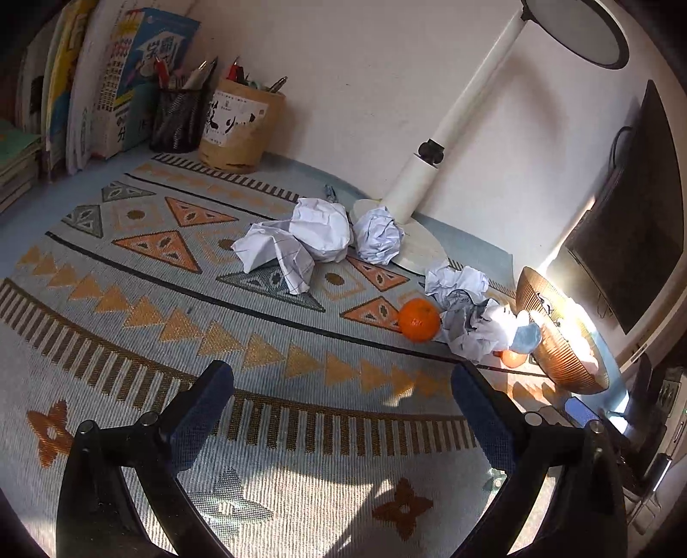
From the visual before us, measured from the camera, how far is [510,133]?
0.340 metres

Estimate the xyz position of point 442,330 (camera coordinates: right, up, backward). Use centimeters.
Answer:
(9.4, -4.0, -22.9)

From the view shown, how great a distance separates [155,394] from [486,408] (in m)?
0.152

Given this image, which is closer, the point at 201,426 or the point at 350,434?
the point at 201,426

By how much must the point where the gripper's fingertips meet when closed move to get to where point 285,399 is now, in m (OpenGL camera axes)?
(-0.031, -0.031, -0.011)

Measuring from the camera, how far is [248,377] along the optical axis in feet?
0.462

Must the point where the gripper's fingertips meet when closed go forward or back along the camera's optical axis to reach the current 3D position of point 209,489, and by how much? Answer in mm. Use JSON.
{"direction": "back", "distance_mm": 45}

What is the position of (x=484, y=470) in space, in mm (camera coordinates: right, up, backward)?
(116, -147, -151)

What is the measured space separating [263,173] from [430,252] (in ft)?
0.870

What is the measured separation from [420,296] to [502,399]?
0.219 metres

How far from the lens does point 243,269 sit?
0.658 feet

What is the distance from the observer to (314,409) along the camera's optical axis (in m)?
0.144

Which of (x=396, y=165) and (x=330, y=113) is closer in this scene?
(x=330, y=113)

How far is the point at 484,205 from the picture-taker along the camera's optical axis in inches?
17.37

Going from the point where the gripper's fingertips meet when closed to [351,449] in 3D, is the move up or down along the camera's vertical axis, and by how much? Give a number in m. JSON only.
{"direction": "down", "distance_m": 0.060}

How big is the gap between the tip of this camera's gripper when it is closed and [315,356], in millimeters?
47

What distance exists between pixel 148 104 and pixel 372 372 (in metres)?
0.443

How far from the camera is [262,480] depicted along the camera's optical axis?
0.101m

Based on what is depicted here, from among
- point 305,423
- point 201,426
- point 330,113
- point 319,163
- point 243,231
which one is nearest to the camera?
point 201,426

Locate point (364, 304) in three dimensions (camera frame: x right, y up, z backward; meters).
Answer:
(0.022, -0.016, -0.235)

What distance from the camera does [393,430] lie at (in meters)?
0.154

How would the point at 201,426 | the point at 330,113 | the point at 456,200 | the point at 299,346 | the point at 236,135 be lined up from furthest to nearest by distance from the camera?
the point at 456,200 → the point at 330,113 → the point at 236,135 → the point at 299,346 → the point at 201,426

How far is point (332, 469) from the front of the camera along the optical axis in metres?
0.120

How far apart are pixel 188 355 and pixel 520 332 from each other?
285 millimetres

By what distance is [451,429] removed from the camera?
17.1 centimetres

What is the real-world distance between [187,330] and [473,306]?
0.736 ft

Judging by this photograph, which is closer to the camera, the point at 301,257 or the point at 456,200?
the point at 301,257
